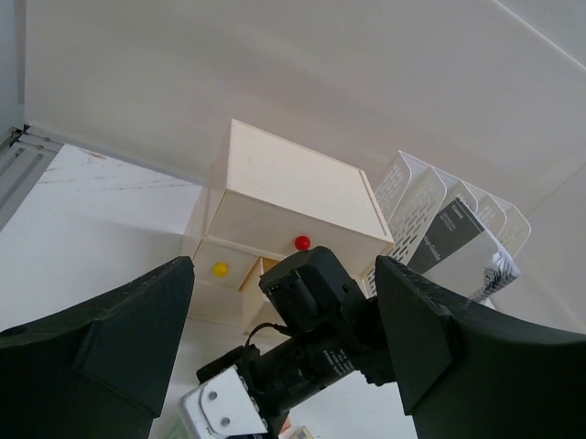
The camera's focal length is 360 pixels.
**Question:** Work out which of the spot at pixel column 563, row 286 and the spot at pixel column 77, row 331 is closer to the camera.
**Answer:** The spot at pixel column 77, row 331 is closer to the camera.

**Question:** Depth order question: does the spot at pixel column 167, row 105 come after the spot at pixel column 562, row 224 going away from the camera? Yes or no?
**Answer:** no

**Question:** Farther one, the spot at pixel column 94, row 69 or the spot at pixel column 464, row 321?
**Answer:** The spot at pixel column 94, row 69 lies farther out.

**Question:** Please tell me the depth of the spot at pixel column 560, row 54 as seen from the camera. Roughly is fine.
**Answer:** Estimated at 0.68 meters.

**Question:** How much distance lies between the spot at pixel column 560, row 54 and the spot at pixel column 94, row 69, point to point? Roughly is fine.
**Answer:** I get 0.87 meters.

